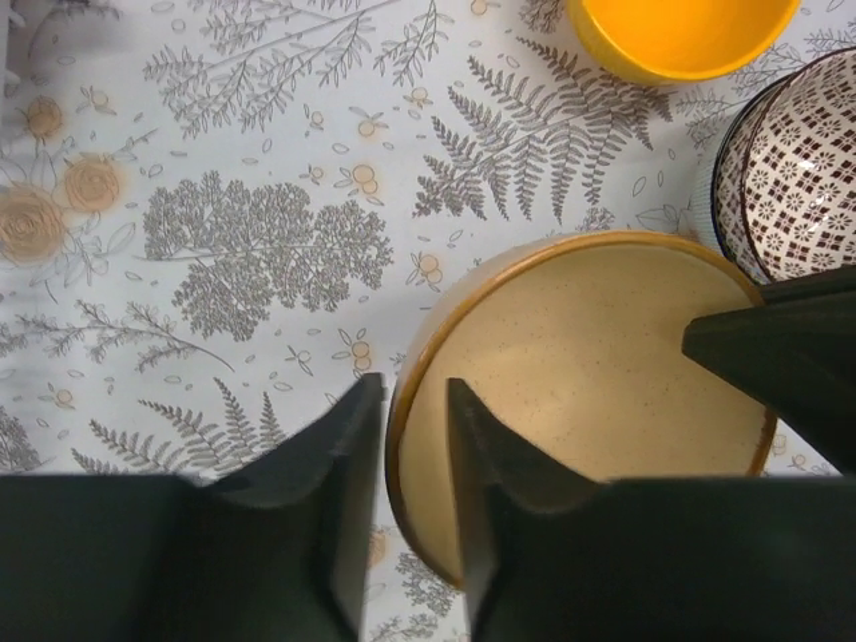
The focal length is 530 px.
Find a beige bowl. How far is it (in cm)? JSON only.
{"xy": [563, 328], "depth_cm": 15.7}
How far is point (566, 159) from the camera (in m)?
0.291
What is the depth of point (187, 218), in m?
0.277
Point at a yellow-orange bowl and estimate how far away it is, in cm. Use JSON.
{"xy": [646, 40], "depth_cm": 26.9}
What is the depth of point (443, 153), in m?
0.285
